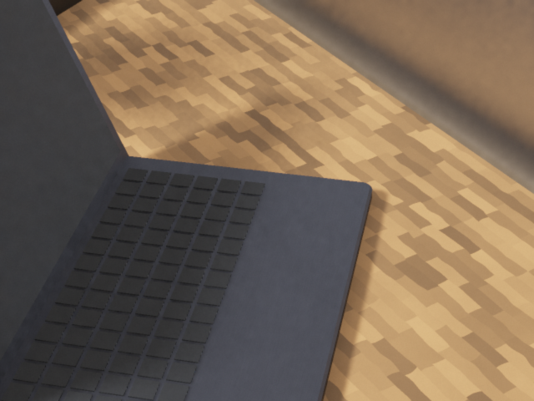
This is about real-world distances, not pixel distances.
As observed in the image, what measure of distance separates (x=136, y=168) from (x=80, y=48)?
238 millimetres

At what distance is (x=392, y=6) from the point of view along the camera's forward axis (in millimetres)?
1058

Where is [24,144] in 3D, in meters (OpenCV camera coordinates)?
(-0.169, -0.039, 0.821)

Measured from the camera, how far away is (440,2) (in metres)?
0.997

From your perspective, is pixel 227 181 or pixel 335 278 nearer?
pixel 335 278

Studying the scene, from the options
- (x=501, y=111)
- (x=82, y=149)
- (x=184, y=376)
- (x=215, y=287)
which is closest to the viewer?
(x=184, y=376)

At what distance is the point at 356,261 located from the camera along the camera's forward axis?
2.811 feet

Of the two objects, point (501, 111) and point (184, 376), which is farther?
point (501, 111)

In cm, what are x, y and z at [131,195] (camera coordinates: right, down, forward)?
(-10.5, -0.4, 91.0)

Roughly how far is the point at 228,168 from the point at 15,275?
22.2cm

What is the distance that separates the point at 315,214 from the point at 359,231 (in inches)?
1.51

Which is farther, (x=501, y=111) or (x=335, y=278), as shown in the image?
(x=501, y=111)

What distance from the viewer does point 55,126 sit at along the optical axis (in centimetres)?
86.3

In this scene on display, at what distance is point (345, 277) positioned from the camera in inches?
32.54

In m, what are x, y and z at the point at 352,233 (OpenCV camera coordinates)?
(0.063, 0.024, 0.868)

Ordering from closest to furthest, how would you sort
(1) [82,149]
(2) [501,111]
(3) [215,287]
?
(3) [215,287]
(1) [82,149]
(2) [501,111]

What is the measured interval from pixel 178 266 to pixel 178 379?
0.116 meters

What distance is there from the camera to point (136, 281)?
0.823m

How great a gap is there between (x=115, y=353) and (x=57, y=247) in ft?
0.352

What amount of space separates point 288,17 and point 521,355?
21.65 inches

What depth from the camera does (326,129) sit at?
1.008 m

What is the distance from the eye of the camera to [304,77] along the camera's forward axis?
1.083 m

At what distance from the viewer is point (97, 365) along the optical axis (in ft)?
2.476
